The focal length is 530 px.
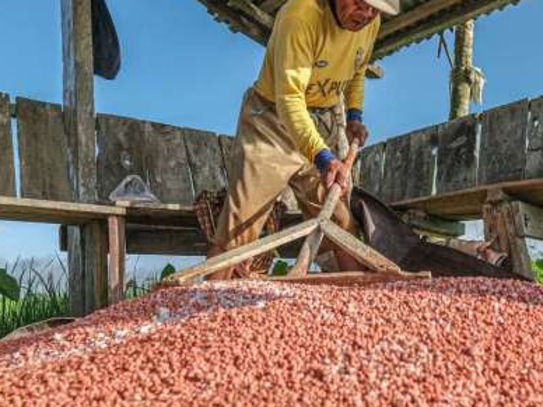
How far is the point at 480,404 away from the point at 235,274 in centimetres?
186

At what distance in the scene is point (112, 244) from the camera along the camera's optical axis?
3112 millimetres

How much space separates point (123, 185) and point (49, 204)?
2.76 ft

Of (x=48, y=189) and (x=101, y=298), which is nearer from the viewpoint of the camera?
(x=101, y=298)

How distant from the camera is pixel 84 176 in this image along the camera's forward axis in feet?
11.9

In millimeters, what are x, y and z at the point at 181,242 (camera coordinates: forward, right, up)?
(4382, -704, -317)

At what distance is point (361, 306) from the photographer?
4.54 ft

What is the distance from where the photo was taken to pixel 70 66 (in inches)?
148

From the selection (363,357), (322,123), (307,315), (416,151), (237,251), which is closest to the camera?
(363,357)

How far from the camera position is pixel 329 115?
313cm

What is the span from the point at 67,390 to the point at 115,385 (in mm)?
93

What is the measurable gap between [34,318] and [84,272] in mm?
691

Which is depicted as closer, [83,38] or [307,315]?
[307,315]

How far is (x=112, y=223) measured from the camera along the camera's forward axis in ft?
10.3

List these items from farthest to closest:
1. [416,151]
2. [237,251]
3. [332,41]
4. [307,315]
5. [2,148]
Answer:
[416,151]
[2,148]
[332,41]
[237,251]
[307,315]

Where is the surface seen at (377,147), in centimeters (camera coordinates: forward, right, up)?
(486, 99, 52)

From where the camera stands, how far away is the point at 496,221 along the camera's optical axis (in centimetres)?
280

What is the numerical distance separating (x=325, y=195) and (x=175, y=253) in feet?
6.44

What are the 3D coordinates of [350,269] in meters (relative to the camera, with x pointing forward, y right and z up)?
(2.66, 0.40, -0.33)

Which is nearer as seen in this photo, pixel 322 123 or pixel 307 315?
pixel 307 315

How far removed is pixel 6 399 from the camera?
1093 mm

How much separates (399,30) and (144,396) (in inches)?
148

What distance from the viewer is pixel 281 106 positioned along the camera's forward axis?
2440 mm
